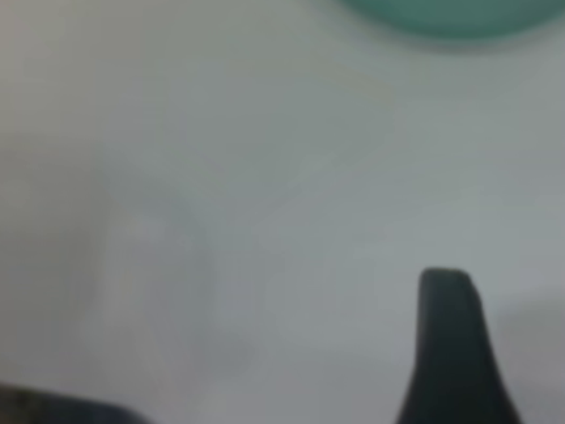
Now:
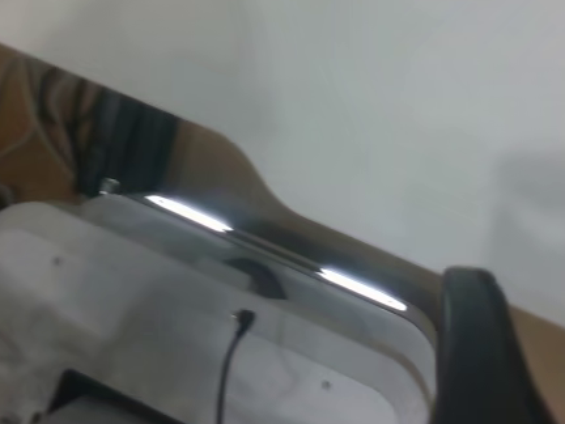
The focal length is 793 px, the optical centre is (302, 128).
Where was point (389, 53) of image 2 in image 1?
[253, 277]
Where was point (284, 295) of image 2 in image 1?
out of view
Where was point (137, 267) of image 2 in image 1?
out of view
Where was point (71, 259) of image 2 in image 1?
out of view
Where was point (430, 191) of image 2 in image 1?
[324, 410]
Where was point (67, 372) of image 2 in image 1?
out of view
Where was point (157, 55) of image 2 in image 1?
[27, 333]
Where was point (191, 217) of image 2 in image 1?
out of view
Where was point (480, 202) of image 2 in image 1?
[374, 409]
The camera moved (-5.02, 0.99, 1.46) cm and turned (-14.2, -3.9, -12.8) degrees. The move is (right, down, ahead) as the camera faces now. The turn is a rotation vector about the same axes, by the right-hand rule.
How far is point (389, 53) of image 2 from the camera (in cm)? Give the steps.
Same point in image 1: (253, 277)
Lens distortion: small
With the camera's turn undone = (253, 277) rotated by (14.2, 3.9, 12.8) degrees = (298, 72)
Shift in x = 298 − 389 = -91 px
Pixels from centre = 298 − 302 = -4 px
Depth = (focal length × move right − pixels from centre × move ahead) ÷ shift = (793 × (-5.02) − (-4) × 1.46) ÷ (-91) = (-3980.86 − (-5.84)) ÷ (-91) = -3975.02 ÷ (-91) = 43.7 cm
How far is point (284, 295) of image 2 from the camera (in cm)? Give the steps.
Same point in image 1: out of view, so can't triangulate
Estimated depth ≈ 90.3 cm
